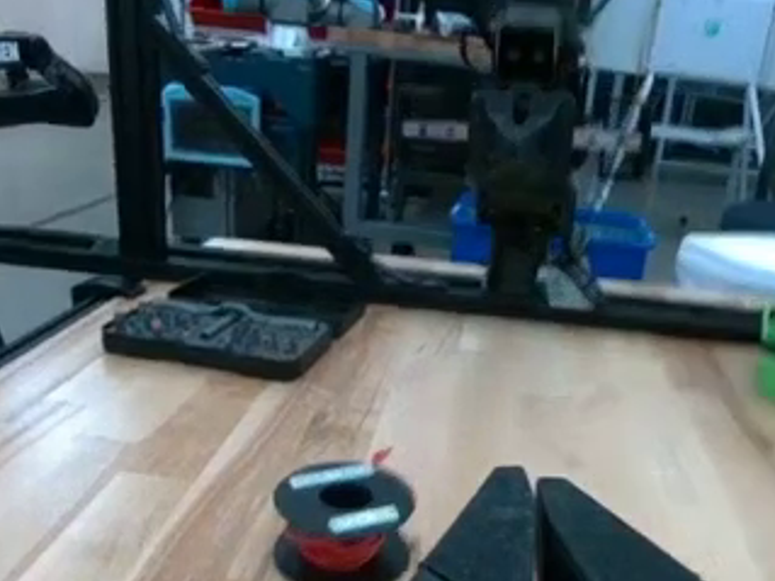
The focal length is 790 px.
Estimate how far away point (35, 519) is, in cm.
39.0
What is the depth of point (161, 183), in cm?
73.0
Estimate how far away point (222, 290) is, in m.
0.737
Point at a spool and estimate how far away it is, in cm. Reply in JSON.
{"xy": [341, 501], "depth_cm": 38.8}
